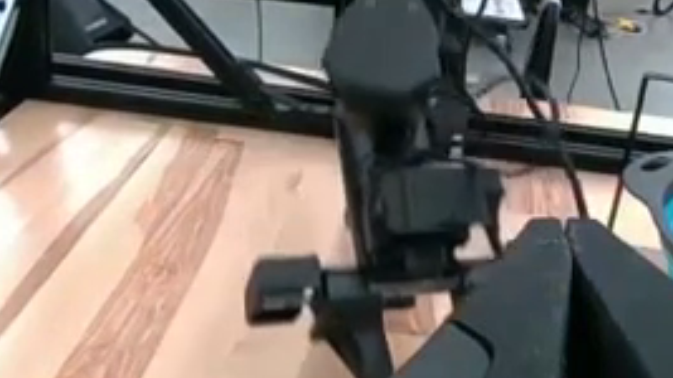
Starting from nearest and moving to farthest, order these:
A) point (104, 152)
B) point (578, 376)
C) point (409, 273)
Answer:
point (578, 376) < point (409, 273) < point (104, 152)

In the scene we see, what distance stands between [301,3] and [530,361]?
1176 millimetres

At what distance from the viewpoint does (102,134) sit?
787 millimetres

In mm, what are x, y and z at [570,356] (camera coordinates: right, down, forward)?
(25, 18, 86)

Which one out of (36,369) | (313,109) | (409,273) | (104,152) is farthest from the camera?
(313,109)

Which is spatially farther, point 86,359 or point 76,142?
point 76,142

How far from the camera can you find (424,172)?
1.426 feet

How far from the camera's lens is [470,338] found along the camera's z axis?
7.2 centimetres

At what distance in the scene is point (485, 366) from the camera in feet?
0.22

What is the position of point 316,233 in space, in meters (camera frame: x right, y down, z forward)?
(-0.013, 0.034, 0.666)

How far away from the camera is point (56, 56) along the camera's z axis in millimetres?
874

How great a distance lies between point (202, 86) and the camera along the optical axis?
85.8 cm

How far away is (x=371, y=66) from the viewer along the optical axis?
1.438 ft

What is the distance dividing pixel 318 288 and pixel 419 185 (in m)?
0.08

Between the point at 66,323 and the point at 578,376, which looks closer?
the point at 578,376

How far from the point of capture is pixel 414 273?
462 mm

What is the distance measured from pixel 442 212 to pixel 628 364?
36.3 cm

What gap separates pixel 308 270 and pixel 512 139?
0.42 meters

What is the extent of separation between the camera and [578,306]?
3.30 inches

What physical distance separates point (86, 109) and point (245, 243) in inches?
10.95

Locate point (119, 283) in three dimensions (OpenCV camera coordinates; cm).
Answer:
(-14.0, 6.1, 59.2)

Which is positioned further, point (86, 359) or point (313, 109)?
point (313, 109)

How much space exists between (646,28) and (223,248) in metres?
4.05
